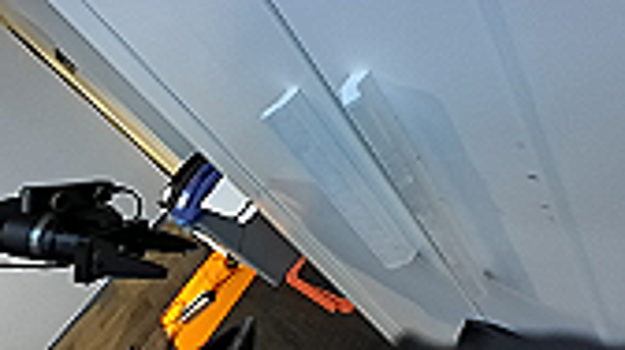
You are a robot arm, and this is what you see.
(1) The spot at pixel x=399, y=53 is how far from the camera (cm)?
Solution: I'd estimate 16.2 cm.
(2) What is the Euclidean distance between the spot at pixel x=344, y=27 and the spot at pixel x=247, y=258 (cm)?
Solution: Just about 148.3 cm.
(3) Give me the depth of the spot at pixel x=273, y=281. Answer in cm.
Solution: 164.0 cm.
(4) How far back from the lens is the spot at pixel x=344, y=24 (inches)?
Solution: Maybe 6.7 in.
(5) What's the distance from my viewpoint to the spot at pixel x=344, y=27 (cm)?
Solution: I'd say 17.2 cm.
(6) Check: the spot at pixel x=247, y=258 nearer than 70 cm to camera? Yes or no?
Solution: No
